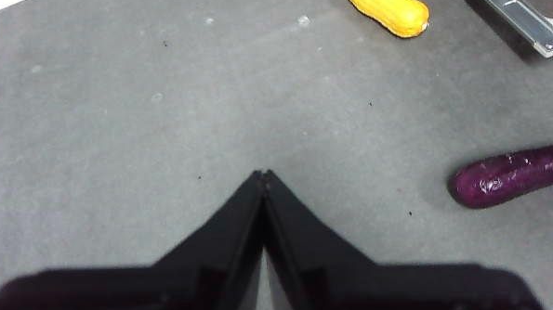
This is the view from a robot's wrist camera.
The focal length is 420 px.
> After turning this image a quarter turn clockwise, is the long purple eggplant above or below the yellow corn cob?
Below.
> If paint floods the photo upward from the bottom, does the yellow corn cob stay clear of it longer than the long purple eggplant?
Yes.
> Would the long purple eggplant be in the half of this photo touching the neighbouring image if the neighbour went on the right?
Yes.
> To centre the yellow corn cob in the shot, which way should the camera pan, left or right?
Right.
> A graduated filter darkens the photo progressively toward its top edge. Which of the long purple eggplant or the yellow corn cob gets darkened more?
The yellow corn cob.
